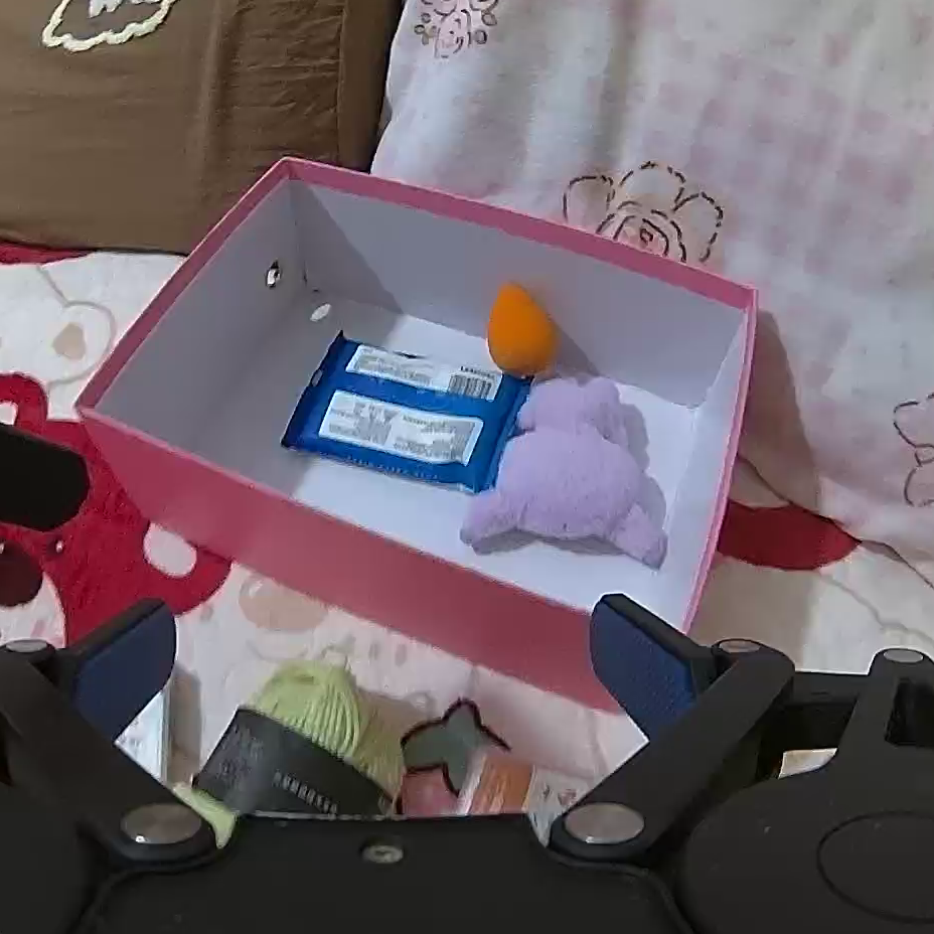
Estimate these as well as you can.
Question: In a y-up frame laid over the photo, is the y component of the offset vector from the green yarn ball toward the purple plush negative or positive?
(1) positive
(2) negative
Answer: 1

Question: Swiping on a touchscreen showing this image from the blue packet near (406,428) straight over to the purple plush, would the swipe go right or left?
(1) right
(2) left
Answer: 1

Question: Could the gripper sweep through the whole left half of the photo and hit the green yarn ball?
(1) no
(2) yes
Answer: 2

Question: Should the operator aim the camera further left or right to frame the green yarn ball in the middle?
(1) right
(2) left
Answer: 2

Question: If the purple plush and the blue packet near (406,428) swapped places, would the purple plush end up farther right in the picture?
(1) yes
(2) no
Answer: 2

